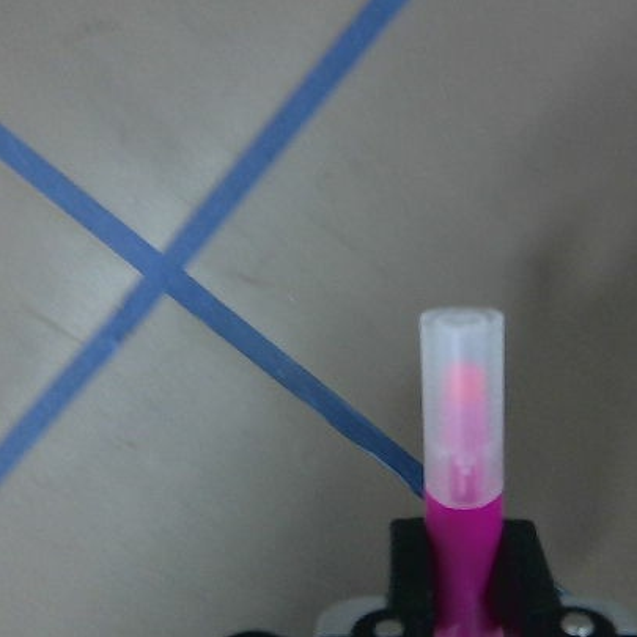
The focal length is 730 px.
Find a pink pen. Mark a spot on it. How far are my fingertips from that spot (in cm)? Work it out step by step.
Where the fingertips would meet: pixel (461, 564), depth: about 16.0 cm
Pink pen: pixel (461, 338), depth: about 14.0 cm
Ahead = object depth - fingertip depth = 14.0 - 16.0 = -2.0 cm
Right of the fingertips: about -0.2 cm
Down from the fingertips: about -5.1 cm
Total distance = sqrt(ahead^2 + right^2 + down^2) = sqrt((-2.0)^2 + (-0.2)^2 + (-5.1)^2) = 5.5 cm
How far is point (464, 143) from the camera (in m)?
0.247
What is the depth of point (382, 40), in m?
0.241
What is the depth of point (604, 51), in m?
0.241
